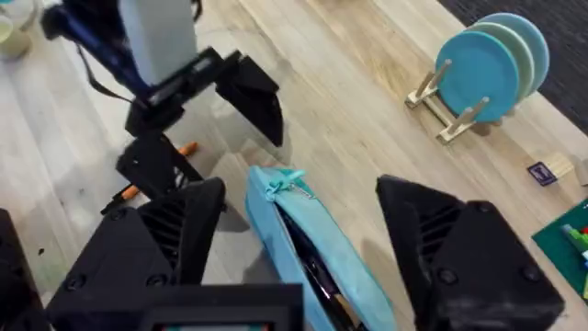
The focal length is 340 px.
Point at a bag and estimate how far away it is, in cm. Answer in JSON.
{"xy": [313, 254], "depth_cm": 34.1}
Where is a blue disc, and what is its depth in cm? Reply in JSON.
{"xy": [480, 76], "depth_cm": 40.5}
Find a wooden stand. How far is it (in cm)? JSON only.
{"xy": [457, 124], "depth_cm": 42.4}
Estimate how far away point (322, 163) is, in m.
0.448
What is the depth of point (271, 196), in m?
0.329
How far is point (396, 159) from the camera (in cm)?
44.8
